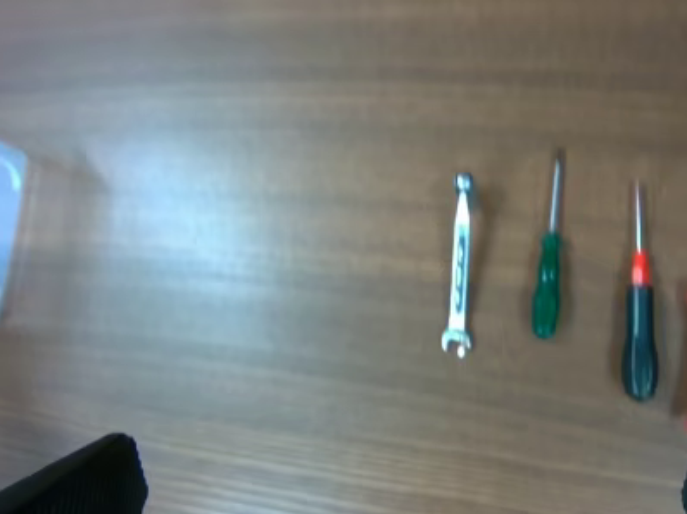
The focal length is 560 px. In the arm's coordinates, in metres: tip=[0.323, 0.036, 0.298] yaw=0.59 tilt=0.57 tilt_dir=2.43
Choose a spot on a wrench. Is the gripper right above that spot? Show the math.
Wrench: at (454, 337)
Spot straight below the gripper: (487, 360)
Gap right in the image: about -0.023 m
Gap up in the image: about 0.016 m
Image right, in the arm's axes = (cos(yaw), sin(yaw)) = (cos(0.59), sin(0.59)) = (0.831, 0.556)
Image up, in the arm's axes = (-sin(yaw), cos(yaw)) = (-0.556, 0.831)
Move = gap right * image right + gap up * image up = -0.023 * (0.831, 0.556) + 0.016 * (-0.556, 0.831) = (-0.028, 0.001) m
Target = tip + move = (0.323, 0.036) + (-0.028, 0.001) = (0.295, 0.037) m
Distance to move = sqrt((-0.028)^2 + 0.001^2) = 0.028 m
Lined up (within 0.02 m)? 0.028 >= 0.02, so no
